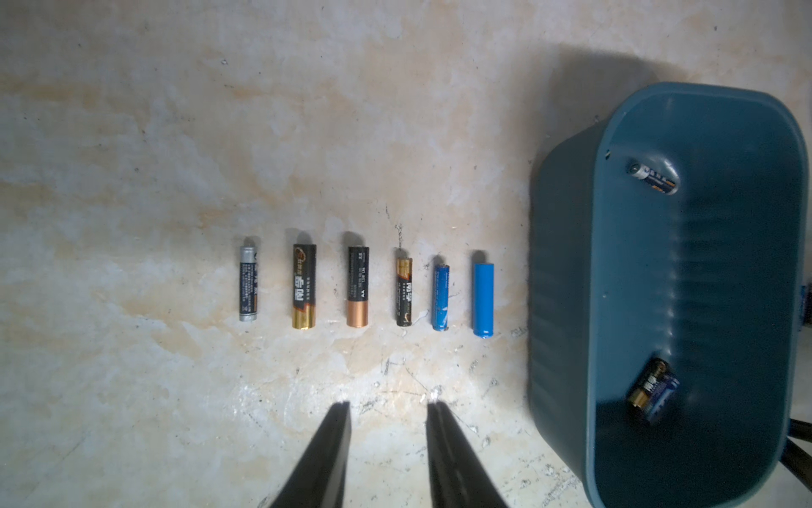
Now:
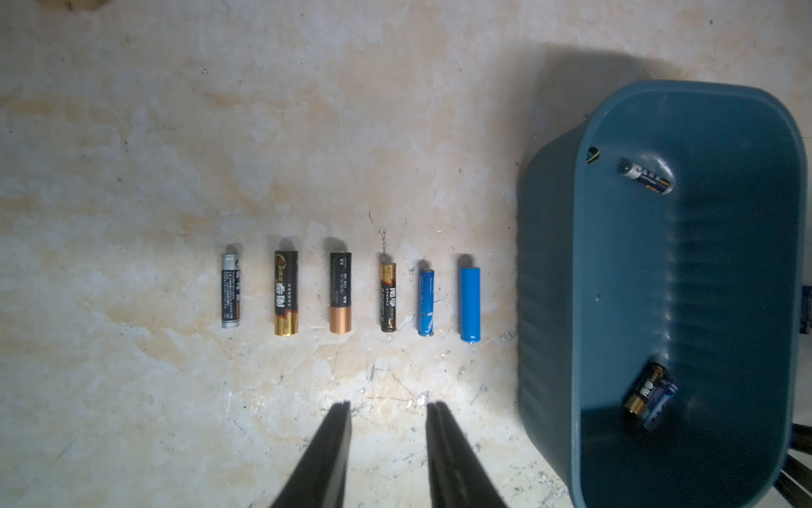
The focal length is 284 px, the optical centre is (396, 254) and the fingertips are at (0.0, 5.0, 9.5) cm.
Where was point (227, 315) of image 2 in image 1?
[246, 308]
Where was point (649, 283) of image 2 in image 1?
[653, 281]
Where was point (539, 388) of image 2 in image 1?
[551, 383]
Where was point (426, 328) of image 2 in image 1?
[440, 323]
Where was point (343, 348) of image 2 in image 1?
[359, 342]
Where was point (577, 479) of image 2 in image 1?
[591, 469]
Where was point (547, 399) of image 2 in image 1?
[560, 393]
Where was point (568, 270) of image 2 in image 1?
[586, 267]
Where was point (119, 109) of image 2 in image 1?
[138, 98]
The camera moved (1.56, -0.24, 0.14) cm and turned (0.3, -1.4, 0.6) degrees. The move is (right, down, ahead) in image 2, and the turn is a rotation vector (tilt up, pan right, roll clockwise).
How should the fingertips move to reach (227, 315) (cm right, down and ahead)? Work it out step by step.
Same point in image 1: (246, 308)
Lens distortion: small
Corrected for the turn = (246, 308) rotated by (-0.3, 1.4, -0.6) degrees = (255, 310)
Shift in x = 255 - 227 = 28 px
Pixels from centre = 255 - 396 = -141 px
Depth = (focal length * move right - pixels from centre * move ahead) / shift = (284 * 1.56 - (-141) * 0.14) / 28 = (443.04 - (-19.74)) / 28 = 462.78 / 28 = 16.5 cm
Right of the camera ≈ -9.8 cm
Down from the camera ≈ 3.3 cm
From the fingertips = (right, down, depth) - fingertips = (-9.8, 3.3, 16.5) - (0.0, 5.0, 9.5) = (-9.8, -1.7, 7.0) cm
Between the fingers? no
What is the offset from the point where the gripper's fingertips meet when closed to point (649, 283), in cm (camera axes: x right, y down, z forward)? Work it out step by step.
Same point in image 1: (653, 281)
Lens distortion: small
Corrected for the turn = (653, 281) rotated by (-0.3, 1.4, -0.6) degrees = (666, 280)
Shift in x = 666 - 649 = 17 px
Pixels from centre = 666 - 396 = 270 px
Depth = (focal length * move right - pixels from centre * move ahead) / shift = (284 * 1.56 - 270 * 0.14) / 17 = (443.04 - 37.8) / 17 = 405.24 / 17 = 23.8 cm
Right of the camera ≈ 21.3 cm
Down from the camera ≈ 2.3 cm
From the fingertips = (right, down, depth) - fingertips = (21.3, 2.3, 23.8) - (0.0, 5.0, 9.5) = (21.3, -2.7, 14.3) cm
Between the fingers? no
